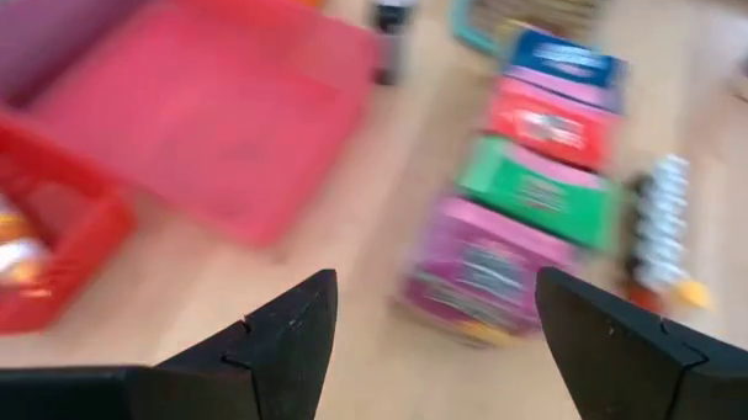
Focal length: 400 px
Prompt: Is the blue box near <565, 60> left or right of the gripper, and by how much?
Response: From here, 9.1cm to the right.

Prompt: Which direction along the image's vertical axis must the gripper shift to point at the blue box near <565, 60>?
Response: Up, in the image.

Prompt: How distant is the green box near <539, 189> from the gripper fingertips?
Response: The gap is 11.3cm.

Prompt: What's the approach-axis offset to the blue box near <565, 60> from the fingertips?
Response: 16.1cm from the fingertips.

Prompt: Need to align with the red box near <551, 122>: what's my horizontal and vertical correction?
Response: That's 7.3cm to the right and 2.7cm up.

